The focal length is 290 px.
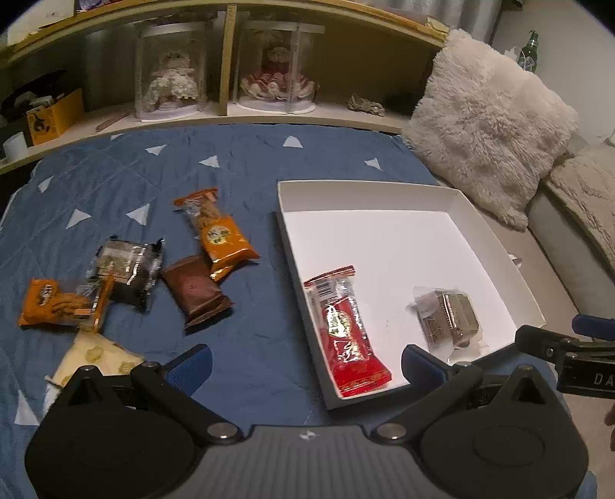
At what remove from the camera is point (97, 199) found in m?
0.323

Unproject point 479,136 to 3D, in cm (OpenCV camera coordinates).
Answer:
(35.3, -29.3, 45.0)

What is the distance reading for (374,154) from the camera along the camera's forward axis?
52.0 cm

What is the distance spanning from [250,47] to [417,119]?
0.414 m

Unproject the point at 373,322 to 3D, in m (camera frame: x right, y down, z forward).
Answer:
(0.074, 0.047, 0.308)

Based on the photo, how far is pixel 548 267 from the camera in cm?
48.7

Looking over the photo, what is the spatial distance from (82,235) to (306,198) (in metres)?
0.312

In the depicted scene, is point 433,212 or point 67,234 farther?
point 433,212

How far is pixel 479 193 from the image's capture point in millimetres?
512

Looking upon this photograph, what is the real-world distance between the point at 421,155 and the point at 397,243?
300 millimetres

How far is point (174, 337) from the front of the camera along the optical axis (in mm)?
257

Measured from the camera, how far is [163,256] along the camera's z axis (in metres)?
0.305

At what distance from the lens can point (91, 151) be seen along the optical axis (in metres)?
0.386

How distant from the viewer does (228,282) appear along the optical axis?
30.8 cm

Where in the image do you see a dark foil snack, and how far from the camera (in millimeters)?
(128, 267), 255 millimeters

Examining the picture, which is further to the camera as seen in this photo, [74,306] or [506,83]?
[506,83]

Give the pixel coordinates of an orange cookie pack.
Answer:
[57, 303]

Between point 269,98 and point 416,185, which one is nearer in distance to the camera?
point 416,185

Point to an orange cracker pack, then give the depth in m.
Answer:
[216, 232], 0.310 m

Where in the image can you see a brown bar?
[196,293]

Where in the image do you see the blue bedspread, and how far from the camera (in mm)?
[245,169], 424 mm

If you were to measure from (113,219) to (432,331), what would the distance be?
42.1cm
